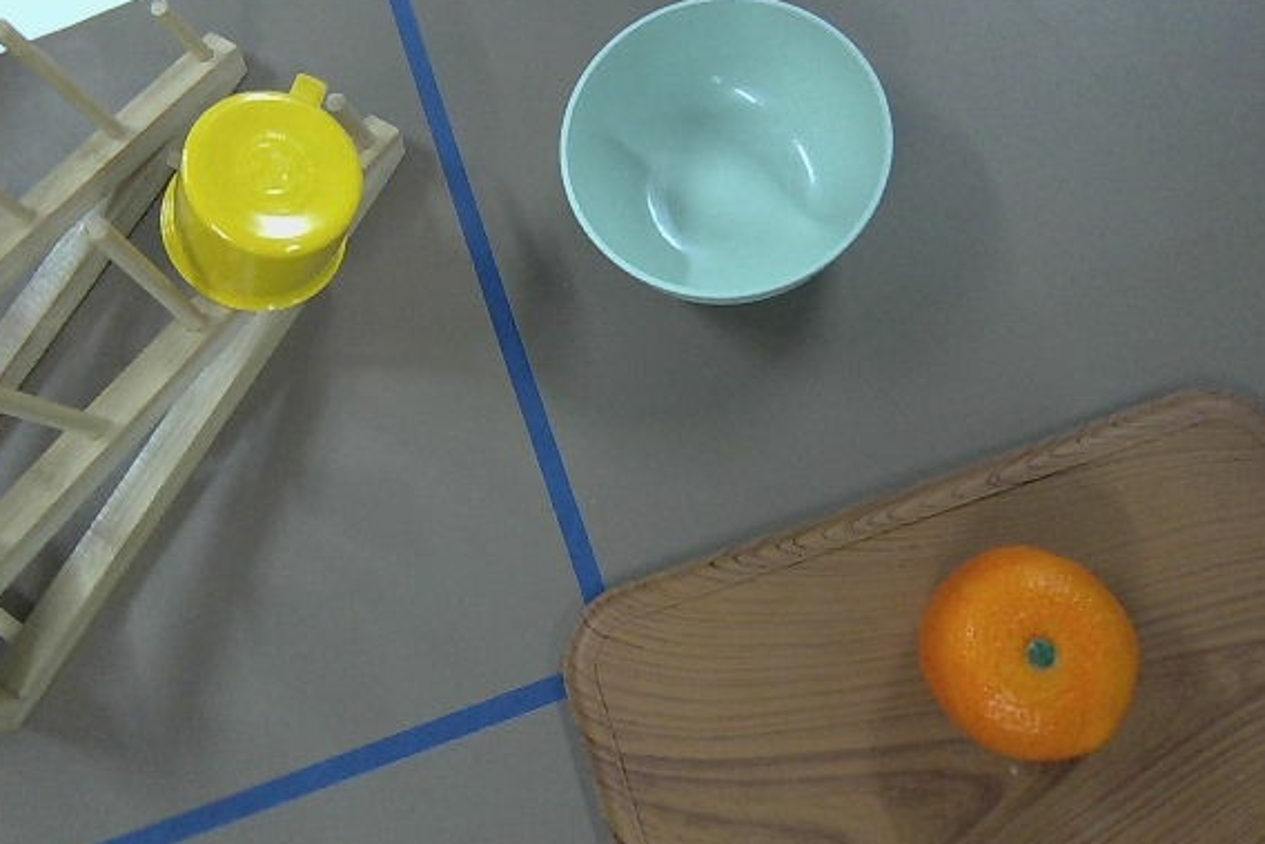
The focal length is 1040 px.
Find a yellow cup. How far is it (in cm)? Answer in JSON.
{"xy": [266, 190], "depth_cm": 39.0}
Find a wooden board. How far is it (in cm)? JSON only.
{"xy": [760, 720], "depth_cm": 40.0}
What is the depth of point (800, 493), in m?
0.434
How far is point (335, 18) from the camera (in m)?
0.538
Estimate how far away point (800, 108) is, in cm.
45.7
